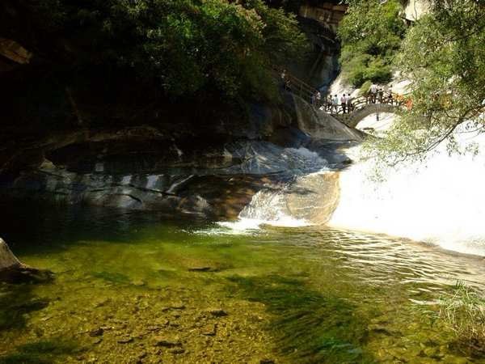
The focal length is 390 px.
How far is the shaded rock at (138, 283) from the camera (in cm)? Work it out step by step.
Edges: (131, 283), (145, 283)
Physical size ≈ 24.5 cm
Apparent size = 145 - 131 = 14 px
Distance = focal length · physical size / apparent size = 390 · 24.5 / 14 = 682.5 cm
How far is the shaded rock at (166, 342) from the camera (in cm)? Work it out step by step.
Edges: (154, 341), (182, 344)
Physical size ≈ 33.0 cm
Apparent size = √((182 - 154)² + (344 - 341)²) = 28 px
Distance = focal length · physical size / apparent size = 390 · 33.0 / 28 = 459.6 cm
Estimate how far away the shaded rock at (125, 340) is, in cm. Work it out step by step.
Edges: (117, 342), (134, 339)
Physical size ≈ 20.0 cm
Apparent size = √((134 - 117)² + (342 - 339)²) = 17 px
Distance = focal length · physical size / apparent size = 390 · 20.0 / 17 = 458.8 cm
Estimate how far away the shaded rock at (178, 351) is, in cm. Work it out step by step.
Edges: (169, 351), (185, 351)
Physical size ≈ 17.8 cm
Apparent size = 185 - 169 = 16 px
Distance = focal length · physical size / apparent size = 390 · 17.8 / 16 = 433.9 cm
